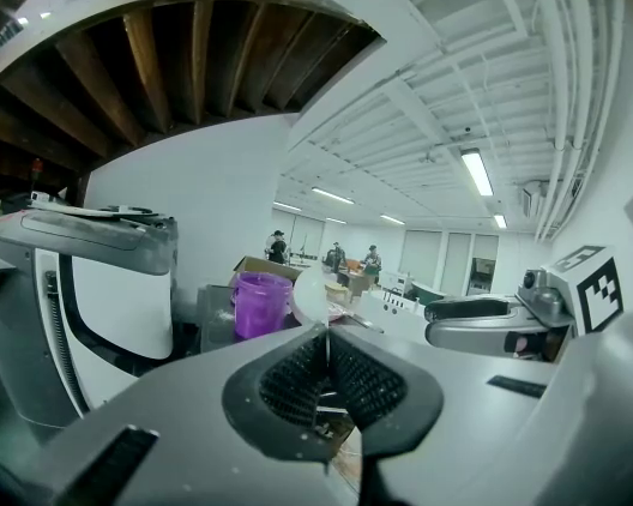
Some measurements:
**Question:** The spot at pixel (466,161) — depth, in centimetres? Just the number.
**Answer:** 136.3

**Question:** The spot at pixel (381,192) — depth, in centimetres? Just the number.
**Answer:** 382.4

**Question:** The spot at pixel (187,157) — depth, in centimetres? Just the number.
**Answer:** 128.4

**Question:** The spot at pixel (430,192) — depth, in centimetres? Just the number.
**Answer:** 308.2

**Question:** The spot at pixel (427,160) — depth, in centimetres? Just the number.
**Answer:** 160.8

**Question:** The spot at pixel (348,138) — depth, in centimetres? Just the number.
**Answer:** 215.5

